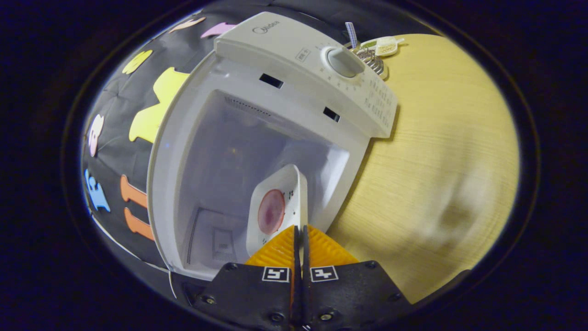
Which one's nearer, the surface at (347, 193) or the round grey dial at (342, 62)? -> The round grey dial at (342, 62)
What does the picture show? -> A gripper with orange-yellow fingers is in front of a whitish Midea appliance, with a white object that has a reddish-pink round patch near the fingertips.
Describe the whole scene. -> A fisheye view shows a light-coloured appliance with a round knob, tilted in the frame, and a gripper reaching up from the bottom edge. A yellowish wood-look surface fills the right side. On the left is a dark backdrop with colourful flat shapes on it.
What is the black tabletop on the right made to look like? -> The surface on the right isn't black; it's a yellowish, wood-look surface.
